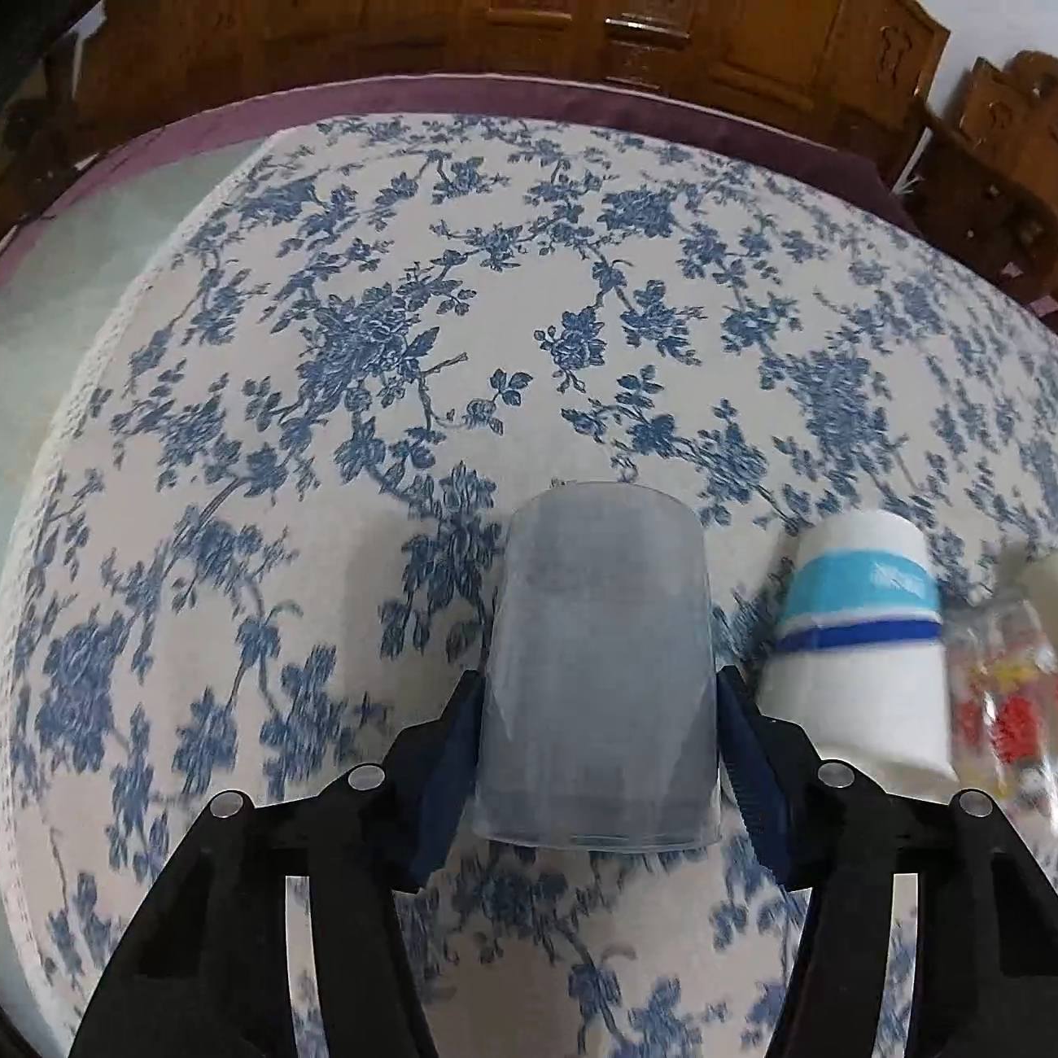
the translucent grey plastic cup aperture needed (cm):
5.0
